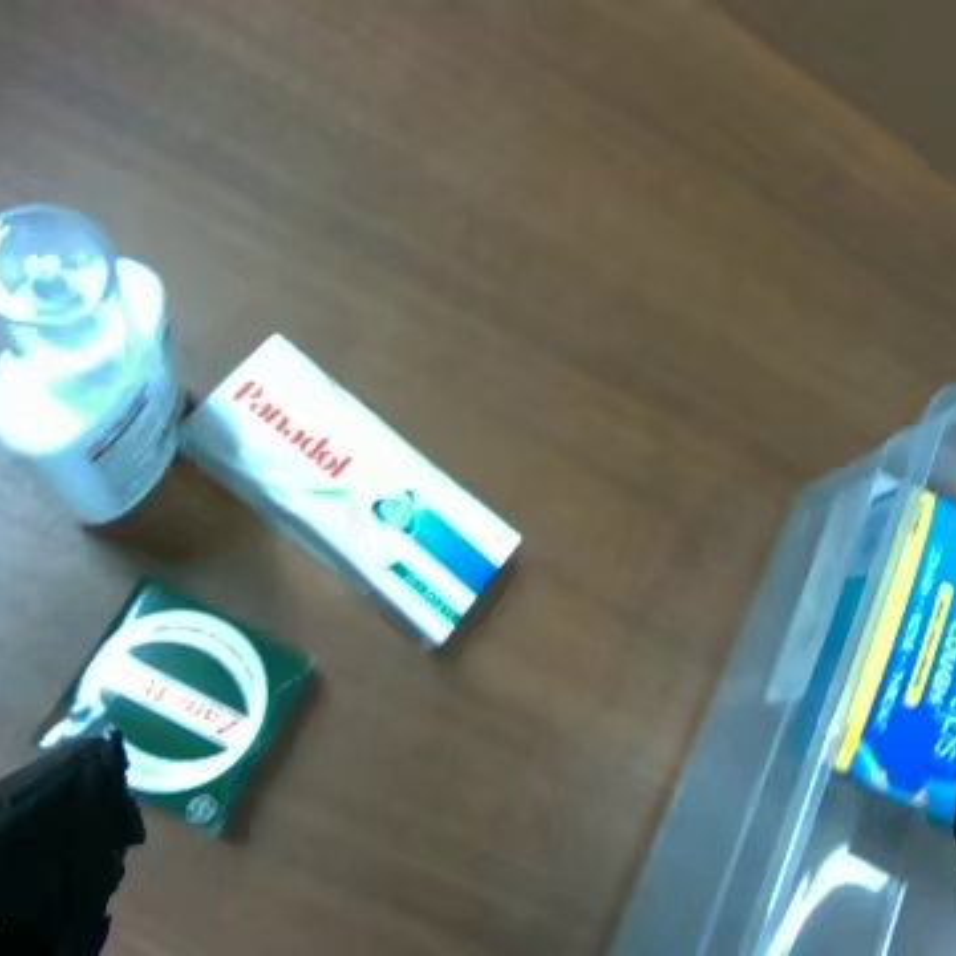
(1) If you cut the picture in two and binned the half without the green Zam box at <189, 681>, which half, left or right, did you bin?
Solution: right
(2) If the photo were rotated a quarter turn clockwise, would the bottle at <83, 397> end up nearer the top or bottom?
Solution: top
